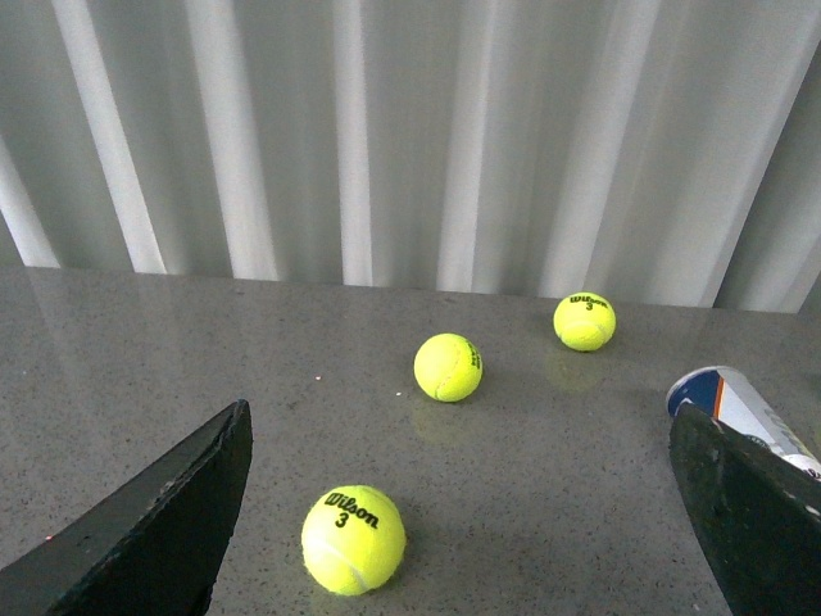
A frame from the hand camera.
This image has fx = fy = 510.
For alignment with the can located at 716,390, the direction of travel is right.
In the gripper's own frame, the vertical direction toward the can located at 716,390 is down.
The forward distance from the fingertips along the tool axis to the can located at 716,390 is 23.9 cm.
